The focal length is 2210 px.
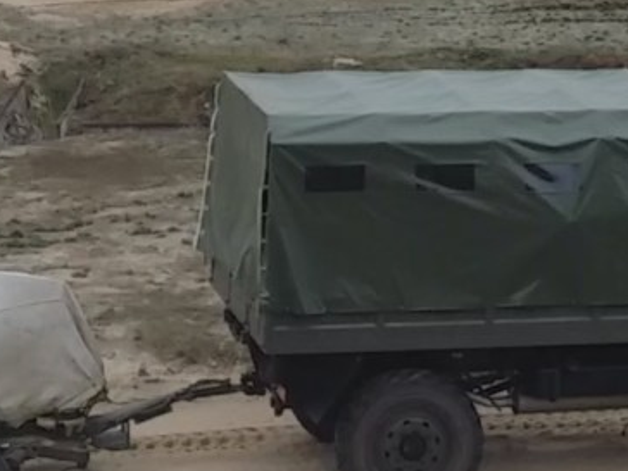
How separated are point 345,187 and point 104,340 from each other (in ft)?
15.6

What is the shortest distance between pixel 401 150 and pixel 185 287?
19.3 feet

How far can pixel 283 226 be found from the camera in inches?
540

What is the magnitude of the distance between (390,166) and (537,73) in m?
1.98

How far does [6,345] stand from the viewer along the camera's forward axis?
548 inches

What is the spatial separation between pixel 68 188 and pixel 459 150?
935cm

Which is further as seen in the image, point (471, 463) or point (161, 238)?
point (161, 238)

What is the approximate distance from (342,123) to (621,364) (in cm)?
248

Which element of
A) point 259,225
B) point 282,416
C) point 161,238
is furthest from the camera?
point 161,238

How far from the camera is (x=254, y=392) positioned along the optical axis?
14.7 m

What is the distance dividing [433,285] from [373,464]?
4.11 ft

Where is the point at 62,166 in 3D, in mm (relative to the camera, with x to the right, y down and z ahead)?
(-2624, -723, 23581)

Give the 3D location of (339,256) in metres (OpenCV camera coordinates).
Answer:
(0.16, 0.13, 13.82)

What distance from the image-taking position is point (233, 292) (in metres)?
14.6

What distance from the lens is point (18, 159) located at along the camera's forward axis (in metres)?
23.8

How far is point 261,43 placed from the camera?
92.9 ft

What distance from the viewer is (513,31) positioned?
28816 millimetres

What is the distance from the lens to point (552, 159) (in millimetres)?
13906

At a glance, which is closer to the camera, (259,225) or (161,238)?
(259,225)

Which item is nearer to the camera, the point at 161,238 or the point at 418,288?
the point at 418,288

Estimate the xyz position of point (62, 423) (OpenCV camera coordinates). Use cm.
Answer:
(-160, 121, 1434)

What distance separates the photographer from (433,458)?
14328 millimetres

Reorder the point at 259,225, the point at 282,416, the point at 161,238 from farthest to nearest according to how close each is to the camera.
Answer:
the point at 161,238 → the point at 282,416 → the point at 259,225
